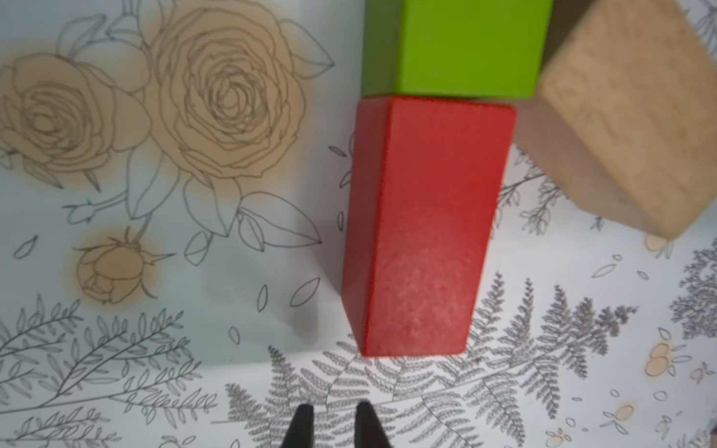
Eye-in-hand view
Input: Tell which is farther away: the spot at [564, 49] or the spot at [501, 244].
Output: spot at [501, 244]
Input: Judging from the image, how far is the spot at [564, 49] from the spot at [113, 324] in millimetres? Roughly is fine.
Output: 133
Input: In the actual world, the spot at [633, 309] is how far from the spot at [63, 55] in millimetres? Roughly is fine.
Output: 200
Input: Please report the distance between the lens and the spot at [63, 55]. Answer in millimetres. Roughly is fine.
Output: 72
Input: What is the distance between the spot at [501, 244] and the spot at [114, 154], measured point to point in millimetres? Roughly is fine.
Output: 119
